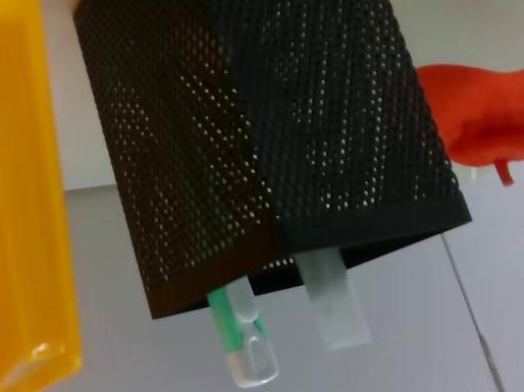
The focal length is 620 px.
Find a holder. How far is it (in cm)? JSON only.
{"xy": [280, 137], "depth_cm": 15.3}
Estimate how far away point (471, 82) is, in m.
0.28
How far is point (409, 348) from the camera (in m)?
0.45
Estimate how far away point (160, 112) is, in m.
0.18
